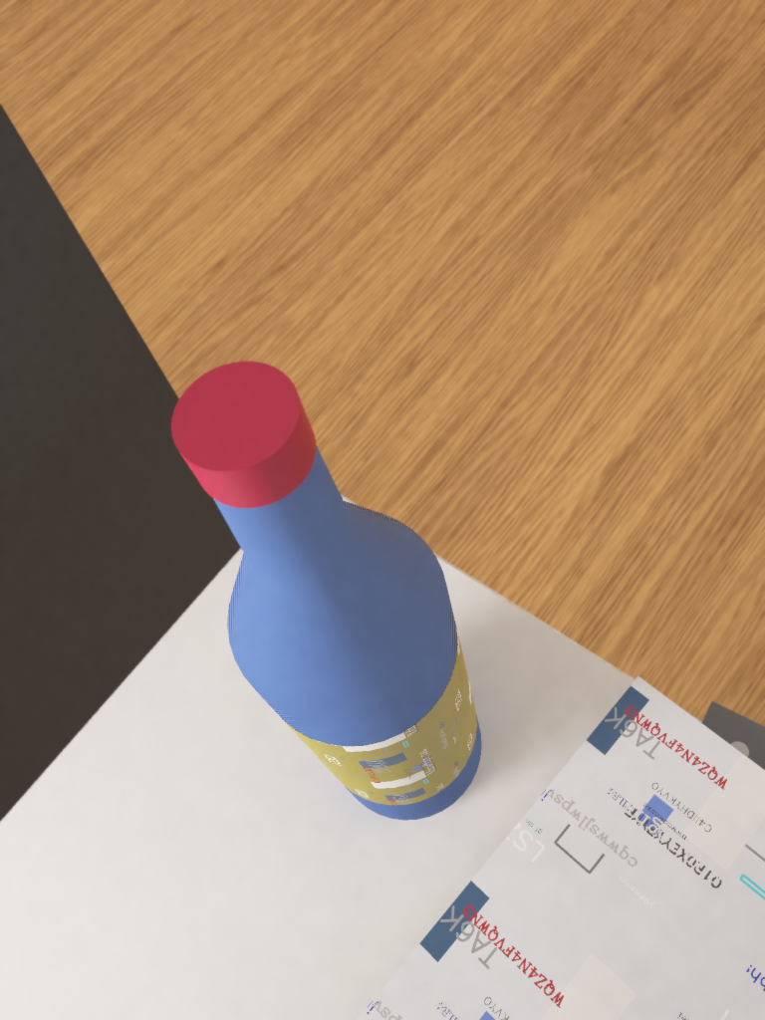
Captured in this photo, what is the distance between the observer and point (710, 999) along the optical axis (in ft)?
1.241

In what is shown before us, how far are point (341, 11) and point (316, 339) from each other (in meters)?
1.012

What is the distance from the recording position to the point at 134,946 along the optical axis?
1.435 ft

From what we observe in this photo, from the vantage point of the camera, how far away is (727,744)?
1.396 feet

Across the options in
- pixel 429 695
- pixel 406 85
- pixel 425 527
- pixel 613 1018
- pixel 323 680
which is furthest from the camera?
pixel 406 85

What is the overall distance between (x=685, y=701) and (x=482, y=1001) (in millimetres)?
970

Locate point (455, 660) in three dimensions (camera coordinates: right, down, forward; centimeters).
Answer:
(2.6, 5.5, 32.4)

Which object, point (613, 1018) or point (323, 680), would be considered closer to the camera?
point (323, 680)

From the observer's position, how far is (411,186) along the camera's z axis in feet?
6.095

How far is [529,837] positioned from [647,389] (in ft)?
4.045

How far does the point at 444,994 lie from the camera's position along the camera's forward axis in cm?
39.4

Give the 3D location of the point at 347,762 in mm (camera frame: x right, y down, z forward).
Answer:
(-13, 96, 340)

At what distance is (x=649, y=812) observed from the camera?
16.41 inches

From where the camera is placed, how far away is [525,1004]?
0.388 meters

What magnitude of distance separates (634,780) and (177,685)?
24.6cm

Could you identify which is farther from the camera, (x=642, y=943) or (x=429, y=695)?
(x=642, y=943)

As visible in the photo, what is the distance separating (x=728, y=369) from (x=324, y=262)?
0.797 metres

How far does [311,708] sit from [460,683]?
8.1 centimetres

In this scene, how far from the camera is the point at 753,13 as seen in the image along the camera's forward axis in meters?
1.948

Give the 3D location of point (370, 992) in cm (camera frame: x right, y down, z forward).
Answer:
(-0.6, 22.2, 41.2)

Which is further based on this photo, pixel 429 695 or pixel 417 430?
pixel 417 430

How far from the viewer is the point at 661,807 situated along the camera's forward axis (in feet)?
1.368

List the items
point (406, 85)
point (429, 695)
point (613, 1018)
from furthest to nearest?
point (406, 85) > point (613, 1018) > point (429, 695)
